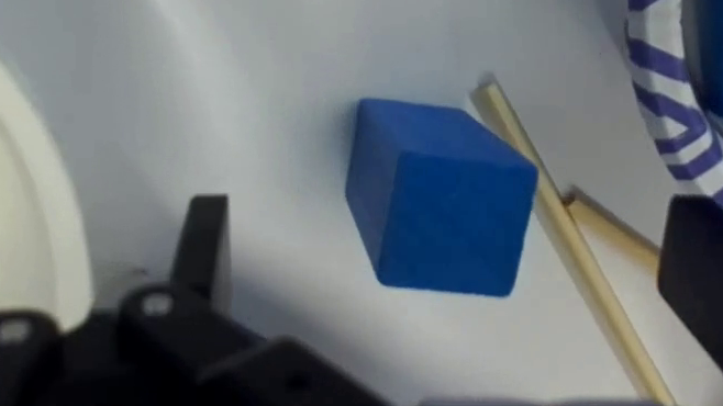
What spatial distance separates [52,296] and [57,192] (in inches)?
0.99

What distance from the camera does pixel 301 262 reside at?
23.6 cm

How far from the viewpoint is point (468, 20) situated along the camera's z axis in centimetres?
22.2

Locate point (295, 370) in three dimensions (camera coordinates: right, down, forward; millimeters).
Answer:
(-8, 19, 95)

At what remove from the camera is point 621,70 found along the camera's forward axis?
0.233 m

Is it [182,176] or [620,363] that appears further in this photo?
[620,363]

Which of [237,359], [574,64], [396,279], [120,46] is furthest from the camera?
[574,64]

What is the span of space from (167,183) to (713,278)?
0.456 feet

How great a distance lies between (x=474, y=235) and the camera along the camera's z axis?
181 mm

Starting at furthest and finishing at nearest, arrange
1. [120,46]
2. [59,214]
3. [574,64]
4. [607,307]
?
[607,307] → [574,64] → [120,46] → [59,214]

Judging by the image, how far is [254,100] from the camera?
0.219 metres

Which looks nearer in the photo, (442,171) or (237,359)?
(237,359)

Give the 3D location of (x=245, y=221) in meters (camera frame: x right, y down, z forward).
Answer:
(-0.033, 0.005, 0.230)

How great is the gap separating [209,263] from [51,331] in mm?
29

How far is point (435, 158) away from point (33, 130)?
0.083 meters

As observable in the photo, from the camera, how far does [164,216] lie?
22.6 cm

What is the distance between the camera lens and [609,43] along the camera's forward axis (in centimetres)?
23.0

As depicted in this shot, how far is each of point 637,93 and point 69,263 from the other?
14.3 cm

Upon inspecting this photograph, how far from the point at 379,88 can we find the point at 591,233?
78 mm

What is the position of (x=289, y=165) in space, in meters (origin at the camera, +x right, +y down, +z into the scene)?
(-0.021, -0.011, 0.227)

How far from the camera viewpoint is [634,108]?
0.237 metres

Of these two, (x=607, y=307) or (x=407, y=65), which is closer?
(x=407, y=65)

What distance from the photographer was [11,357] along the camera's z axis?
100 mm
